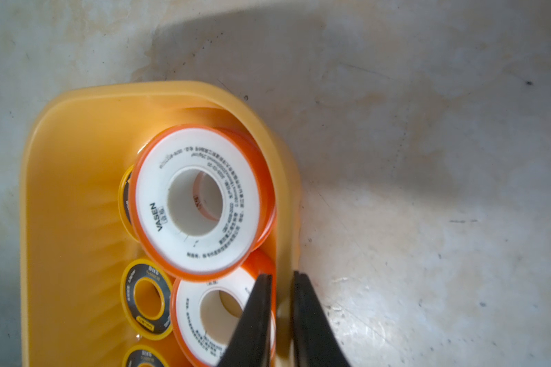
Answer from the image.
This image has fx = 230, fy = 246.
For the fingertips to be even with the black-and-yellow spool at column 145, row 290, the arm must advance 0.051 m.
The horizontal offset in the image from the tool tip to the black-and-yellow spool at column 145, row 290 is 0.097 m left.
